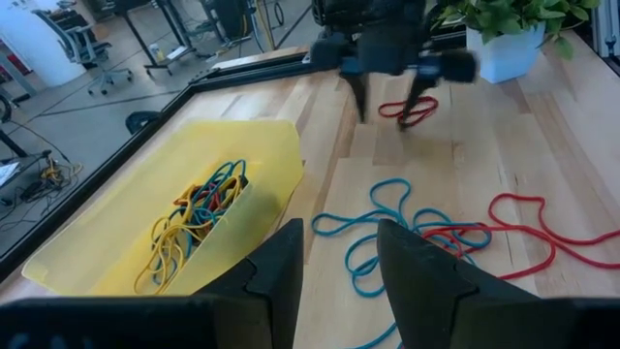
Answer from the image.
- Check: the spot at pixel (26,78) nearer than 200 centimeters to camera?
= No
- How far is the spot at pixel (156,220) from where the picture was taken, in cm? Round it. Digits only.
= 40
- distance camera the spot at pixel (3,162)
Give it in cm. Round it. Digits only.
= 289
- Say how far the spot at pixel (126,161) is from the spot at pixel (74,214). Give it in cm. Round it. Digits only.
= 13
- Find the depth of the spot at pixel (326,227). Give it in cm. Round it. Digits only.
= 31
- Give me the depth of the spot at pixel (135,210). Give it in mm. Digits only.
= 385
